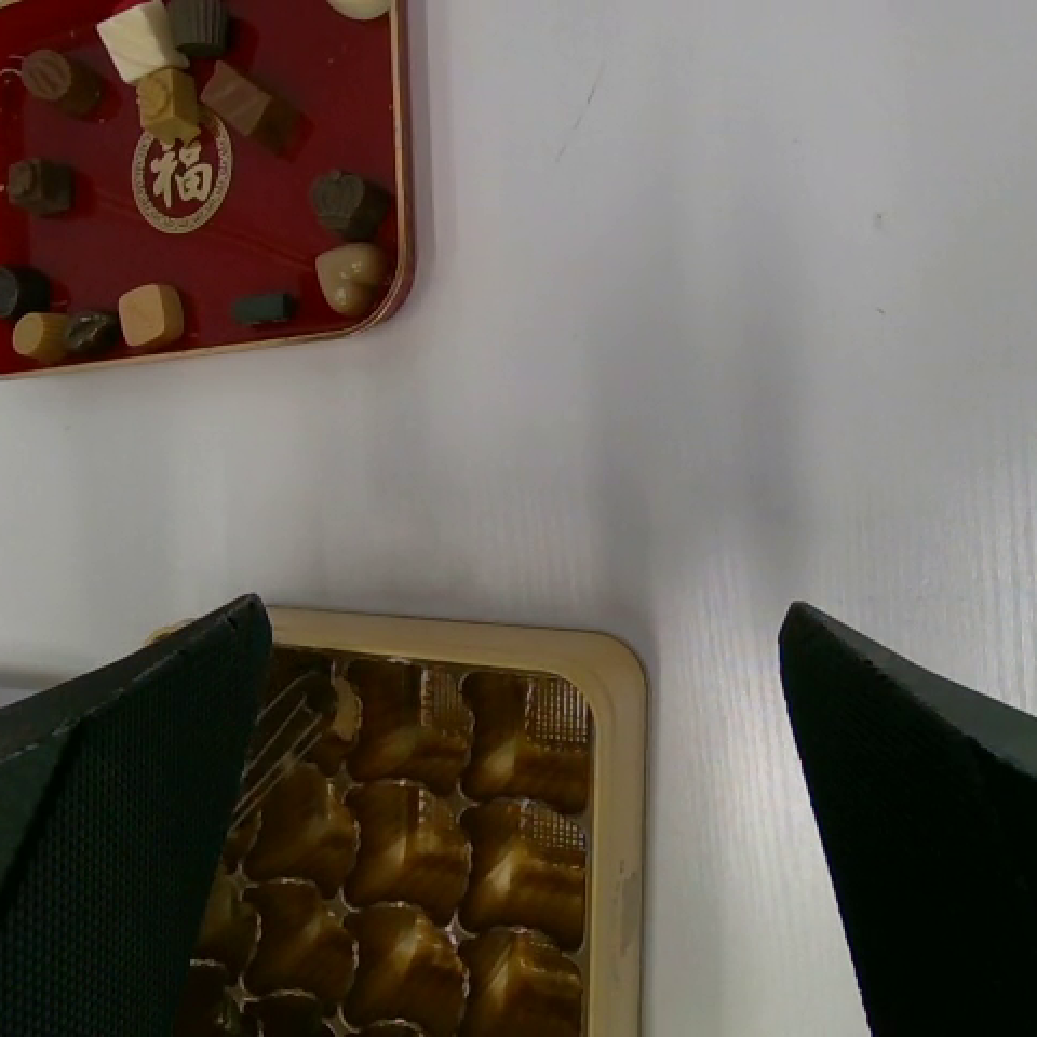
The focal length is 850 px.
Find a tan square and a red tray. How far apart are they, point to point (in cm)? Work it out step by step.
Tan square: at (152, 312), depth ~ 35.7 cm
Red tray: at (333, 65), depth ~ 33.3 cm
Difference across the image ~ 12.4 cm
Depth difference = 35.7 - 33.3 = 2.4 cm
Distance = sqrt(difference across the image**2 + depth difference**2) = sqrt(12.4**2 + 2.4**2) = 12.6 cm
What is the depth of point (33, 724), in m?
0.089
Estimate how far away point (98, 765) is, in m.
0.092
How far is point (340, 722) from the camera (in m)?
0.294
